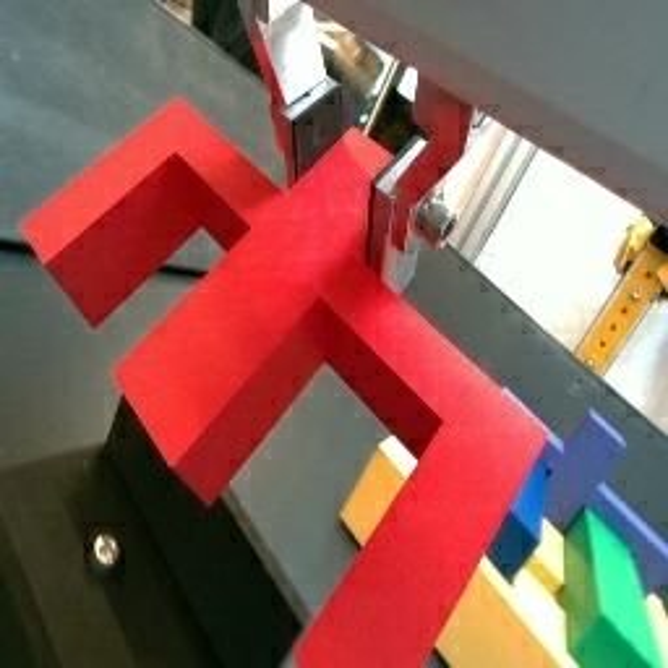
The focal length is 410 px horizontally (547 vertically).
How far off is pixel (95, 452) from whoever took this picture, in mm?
199 mm

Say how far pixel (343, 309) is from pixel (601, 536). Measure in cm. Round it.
30 cm

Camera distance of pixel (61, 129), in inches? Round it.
12 in

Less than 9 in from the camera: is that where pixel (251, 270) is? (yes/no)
Yes

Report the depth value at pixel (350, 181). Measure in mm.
133 mm

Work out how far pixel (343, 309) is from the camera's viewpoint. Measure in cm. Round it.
11 cm

